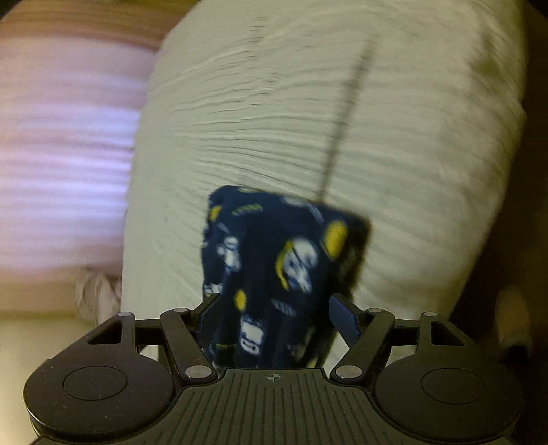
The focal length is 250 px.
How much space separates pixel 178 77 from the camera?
747 millimetres

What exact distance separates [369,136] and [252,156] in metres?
0.23

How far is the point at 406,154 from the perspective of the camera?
20.2 centimetres

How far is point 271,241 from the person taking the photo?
27.4 cm

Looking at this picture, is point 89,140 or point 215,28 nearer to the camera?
point 215,28

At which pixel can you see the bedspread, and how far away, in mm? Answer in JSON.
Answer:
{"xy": [308, 120], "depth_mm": 314}

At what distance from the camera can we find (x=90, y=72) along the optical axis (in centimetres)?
118.4

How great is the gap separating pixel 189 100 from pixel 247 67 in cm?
29.9

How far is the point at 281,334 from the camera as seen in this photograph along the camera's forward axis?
0.873 feet

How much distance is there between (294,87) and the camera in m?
0.34

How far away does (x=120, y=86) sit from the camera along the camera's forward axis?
4.566 ft

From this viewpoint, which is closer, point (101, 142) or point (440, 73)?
point (440, 73)

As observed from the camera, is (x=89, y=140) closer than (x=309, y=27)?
No

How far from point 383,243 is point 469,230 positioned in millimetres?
84

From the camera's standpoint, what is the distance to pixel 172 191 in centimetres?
71.1

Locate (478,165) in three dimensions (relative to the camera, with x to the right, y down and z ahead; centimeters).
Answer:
(17.7, -6.2, 16.2)

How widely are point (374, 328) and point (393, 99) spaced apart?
23.6 centimetres

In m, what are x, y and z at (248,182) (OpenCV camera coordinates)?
(-0.046, -0.091, 0.424)
